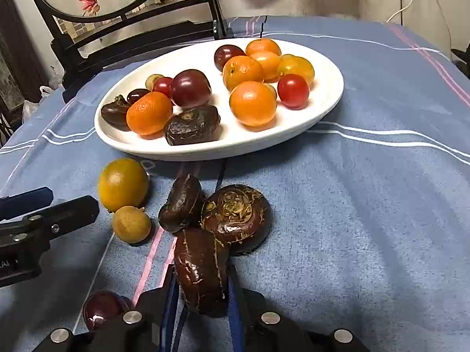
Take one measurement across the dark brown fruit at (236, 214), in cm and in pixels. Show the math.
Physical size ≈ 3.9 cm
Opposite edges: (214, 193), (263, 240)
Apparent size = √((263 − 214)² + (240 − 193)²) = 68 px
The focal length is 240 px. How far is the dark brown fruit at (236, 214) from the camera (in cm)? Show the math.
Distance from the camera = focal length × physical size ÷ apparent size = 240 × 3.9 ÷ 68 = 13.8 cm
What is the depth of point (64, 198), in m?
0.214
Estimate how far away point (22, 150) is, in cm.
33.9
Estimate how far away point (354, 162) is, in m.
0.150
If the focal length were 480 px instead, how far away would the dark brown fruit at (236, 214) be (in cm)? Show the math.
Distance from the camera = focal length × physical size ÷ apparent size = 480 × 3.9 ÷ 68 = 27.5 cm
